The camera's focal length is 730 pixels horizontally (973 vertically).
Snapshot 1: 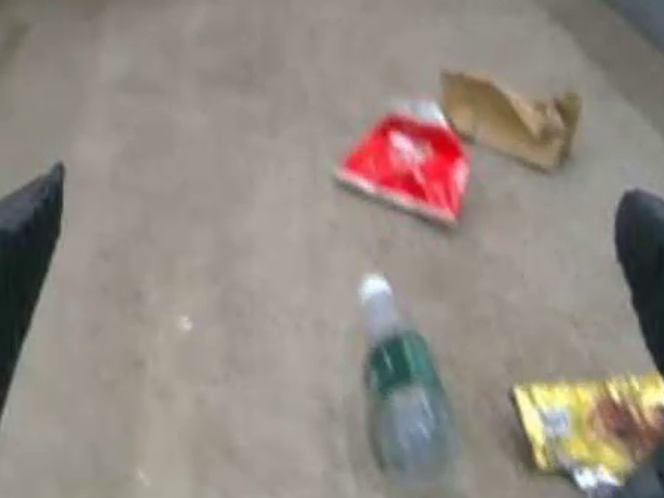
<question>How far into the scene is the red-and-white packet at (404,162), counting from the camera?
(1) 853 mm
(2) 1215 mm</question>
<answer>(1)</answer>
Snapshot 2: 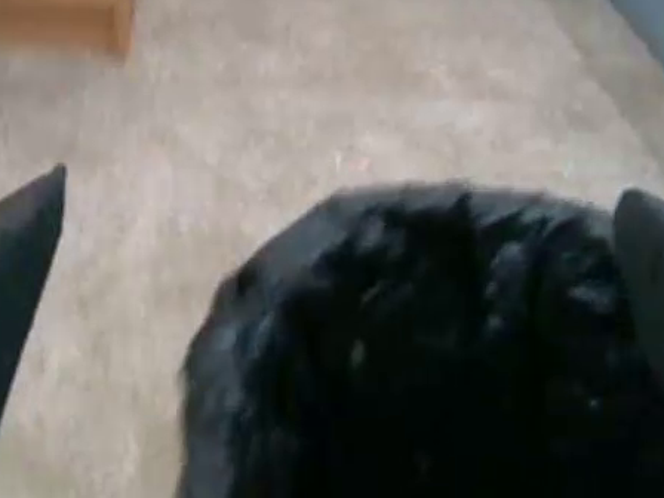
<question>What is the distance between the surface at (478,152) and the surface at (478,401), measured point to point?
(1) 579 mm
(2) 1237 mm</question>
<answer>(1)</answer>
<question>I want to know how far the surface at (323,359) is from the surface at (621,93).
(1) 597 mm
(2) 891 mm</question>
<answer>(2)</answer>
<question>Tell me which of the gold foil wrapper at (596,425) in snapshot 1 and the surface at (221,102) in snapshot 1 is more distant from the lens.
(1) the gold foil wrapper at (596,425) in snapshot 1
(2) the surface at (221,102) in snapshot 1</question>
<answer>(2)</answer>
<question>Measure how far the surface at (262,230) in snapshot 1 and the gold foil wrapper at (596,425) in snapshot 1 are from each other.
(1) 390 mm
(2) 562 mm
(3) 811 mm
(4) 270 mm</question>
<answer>(1)</answer>
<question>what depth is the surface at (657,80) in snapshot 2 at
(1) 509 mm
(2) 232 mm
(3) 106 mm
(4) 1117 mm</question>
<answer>(4)</answer>
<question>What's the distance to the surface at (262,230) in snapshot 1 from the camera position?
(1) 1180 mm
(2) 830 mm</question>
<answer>(2)</answer>
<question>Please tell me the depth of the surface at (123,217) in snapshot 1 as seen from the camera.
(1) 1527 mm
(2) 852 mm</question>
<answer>(2)</answer>
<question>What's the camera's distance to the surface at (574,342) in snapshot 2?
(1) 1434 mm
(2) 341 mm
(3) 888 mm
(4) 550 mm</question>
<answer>(2)</answer>
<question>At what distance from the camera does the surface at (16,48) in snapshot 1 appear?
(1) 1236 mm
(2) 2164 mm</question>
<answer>(1)</answer>
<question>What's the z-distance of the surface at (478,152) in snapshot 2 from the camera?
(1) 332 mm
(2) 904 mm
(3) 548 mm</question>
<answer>(2)</answer>
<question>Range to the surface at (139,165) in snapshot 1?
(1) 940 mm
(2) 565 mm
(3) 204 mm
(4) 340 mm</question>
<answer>(1)</answer>
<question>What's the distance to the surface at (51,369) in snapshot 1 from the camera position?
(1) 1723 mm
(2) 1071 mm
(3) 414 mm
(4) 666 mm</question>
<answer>(4)</answer>
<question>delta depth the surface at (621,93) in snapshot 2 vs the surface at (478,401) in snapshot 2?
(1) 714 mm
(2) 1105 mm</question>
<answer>(1)</answer>
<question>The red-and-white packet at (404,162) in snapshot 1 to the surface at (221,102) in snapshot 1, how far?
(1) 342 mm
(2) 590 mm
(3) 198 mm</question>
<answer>(1)</answer>
